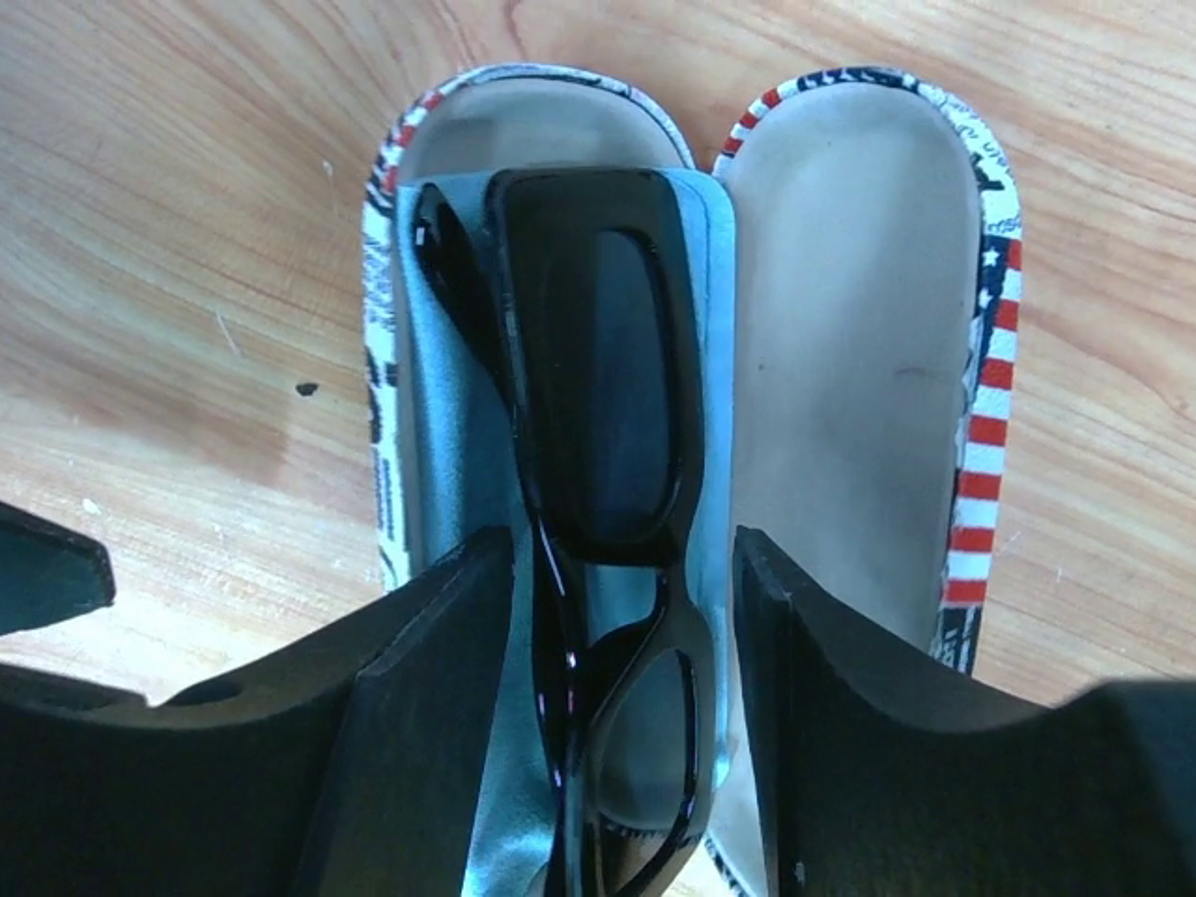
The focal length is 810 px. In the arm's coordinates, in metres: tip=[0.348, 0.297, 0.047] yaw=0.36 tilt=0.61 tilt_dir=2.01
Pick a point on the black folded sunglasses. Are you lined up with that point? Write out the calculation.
Black folded sunglasses: pixel (595, 412)
Where the gripper would land, going straight down: (620, 549)
Offset right in the picture: about -0.003 m
Offset up in the picture: about 0.030 m
Picture right, in the arm's axes = (cos(yaw), sin(yaw)) = (cos(0.36), sin(0.36)) = (0.936, 0.352)
Picture up, in the arm's axes = (-sin(yaw), cos(yaw)) = (-0.352, 0.936)
Move = offset right * picture right + offset up * picture up = -0.003 * (0.936, 0.352) + 0.030 * (-0.352, 0.936) = (-0.013, 0.027) m
Target = tip + move = (0.348, 0.297) + (-0.013, 0.027) = (0.335, 0.324) m
Distance to move = sqrt((-0.013)^2 + 0.027^2) = 0.030 m
Lined up (within 0.02 m)? 0.030 >= 0.02, so no
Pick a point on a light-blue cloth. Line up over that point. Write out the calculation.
Light-blue cloth: pixel (449, 430)
Where the gripper would land, going straight down: (620, 549)
Offset right in the picture: about -0.025 m
Offset up in the picture: about 0.027 m
Picture right, in the arm's axes = (cos(yaw), sin(yaw)) = (cos(0.36), sin(0.36)) = (0.936, 0.352)
Picture up, in the arm's axes = (-sin(yaw), cos(yaw)) = (-0.352, 0.936)
Move = offset right * picture right + offset up * picture up = -0.025 * (0.936, 0.352) + 0.027 * (-0.352, 0.936) = (-0.033, 0.016) m
Target = tip + move = (0.348, 0.297) + (-0.033, 0.016) = (0.315, 0.313) m
Distance to move = sqrt((-0.033)^2 + 0.016^2) = 0.037 m
Lined up before moving (within 0.02 m)? 0.037 >= 0.02, so no
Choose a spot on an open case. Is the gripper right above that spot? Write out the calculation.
Open case: pixel (858, 335)
Where the gripper would land, going straight down: (620, 549)
Offset right in the picture: about 0.041 m
Offset up in the picture: about 0.040 m
Picture right, in the arm's axes = (cos(yaw), sin(yaw)) = (cos(0.36), sin(0.36)) = (0.936, 0.352)
Picture up, in the arm's axes = (-sin(yaw), cos(yaw)) = (-0.352, 0.936)
Move = offset right * picture right + offset up * picture up = 0.041 * (0.936, 0.352) + 0.040 * (-0.352, 0.936) = (0.024, 0.052) m
Target = tip + move = (0.348, 0.297) + (0.024, 0.052) = (0.372, 0.349) m
Distance to move = sqrt(0.024^2 + 0.052^2) = 0.057 m
Lined up (within 0.02 m)? 0.057 >= 0.02, so no
